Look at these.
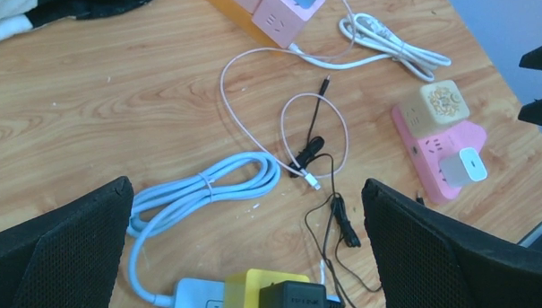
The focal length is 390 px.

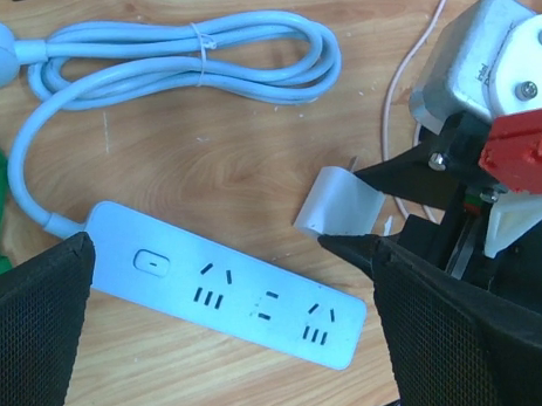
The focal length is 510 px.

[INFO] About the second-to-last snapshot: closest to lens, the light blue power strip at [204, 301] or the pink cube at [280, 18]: The light blue power strip.
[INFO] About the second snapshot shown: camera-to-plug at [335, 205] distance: 30.4 cm.
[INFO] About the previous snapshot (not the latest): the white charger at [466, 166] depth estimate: 49.7 cm.
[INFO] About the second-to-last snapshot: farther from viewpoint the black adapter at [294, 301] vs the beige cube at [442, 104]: The beige cube.
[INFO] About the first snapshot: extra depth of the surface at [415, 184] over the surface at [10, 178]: 20.6 cm.
